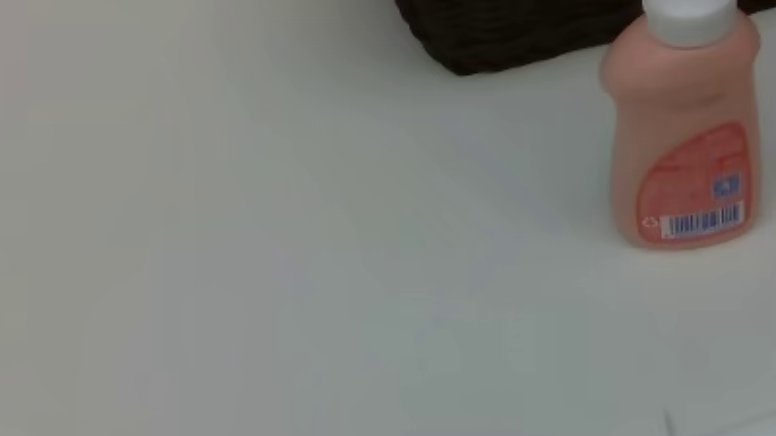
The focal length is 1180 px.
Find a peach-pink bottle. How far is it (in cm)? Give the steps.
Pixel: (685, 181)
Opposite edges: (614, 97), (755, 97)
Apparent size = 755 - 614 = 141 px
Actual size ≈ 4.9 cm
Depth = focal length * actual size / apparent size = 1180 * 4.9 / 141 = 41.0 cm
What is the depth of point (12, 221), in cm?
48.7
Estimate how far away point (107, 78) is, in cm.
53.2
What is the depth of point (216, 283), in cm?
45.9
